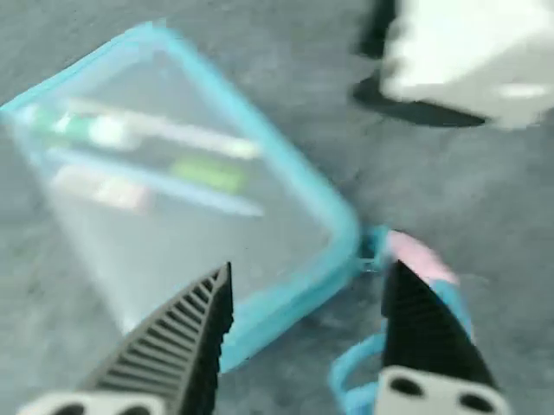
Question: Work out how far the spot at pixel <241, 172> is from the camera's viewpoint.
Answer: About 0.222 metres

Question: I'm wondering how far the spot at pixel <157, 233> is from the spot at pixel <241, 172>.
Answer: About 0.059 metres

Question: Along the viewing direction, how far away is the spot at pixel <135, 84>?
Answer: About 0.262 metres

